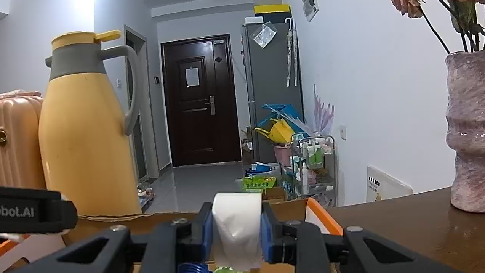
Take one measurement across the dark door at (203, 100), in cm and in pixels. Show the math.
Actual size ≈ 117.3 cm
Edge pixels: (165, 104), (235, 97)
Apparent size = √((235 - 165)² + (104 - 97)²) = 70 px
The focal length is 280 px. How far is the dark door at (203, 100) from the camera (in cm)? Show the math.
Depth = focal length × actual size / apparent size = 280 × 117.3 / 70 = 469.2 cm
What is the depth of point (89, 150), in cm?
33.5
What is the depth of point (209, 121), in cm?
463.2
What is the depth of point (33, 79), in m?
2.44
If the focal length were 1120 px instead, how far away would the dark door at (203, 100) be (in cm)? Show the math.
Depth = focal length × actual size / apparent size = 1120 × 117.3 / 70 = 1876.8 cm
